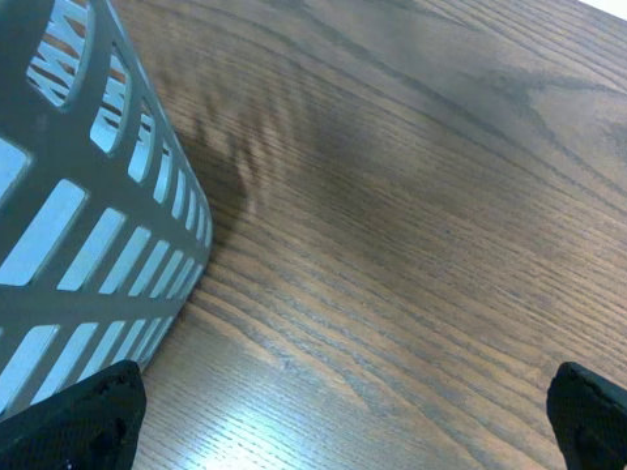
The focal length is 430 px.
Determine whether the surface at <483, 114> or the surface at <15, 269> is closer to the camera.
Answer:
surface at <15, 269>
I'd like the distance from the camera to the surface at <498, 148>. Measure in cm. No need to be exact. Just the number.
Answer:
30
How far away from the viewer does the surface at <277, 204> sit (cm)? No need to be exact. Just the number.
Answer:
30
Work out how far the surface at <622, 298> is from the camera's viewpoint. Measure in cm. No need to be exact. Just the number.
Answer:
27
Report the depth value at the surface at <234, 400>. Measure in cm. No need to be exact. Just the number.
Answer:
27
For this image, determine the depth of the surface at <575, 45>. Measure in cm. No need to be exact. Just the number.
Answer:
31
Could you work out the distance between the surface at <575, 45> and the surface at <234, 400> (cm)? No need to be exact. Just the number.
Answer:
36
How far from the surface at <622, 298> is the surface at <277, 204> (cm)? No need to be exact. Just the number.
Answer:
24
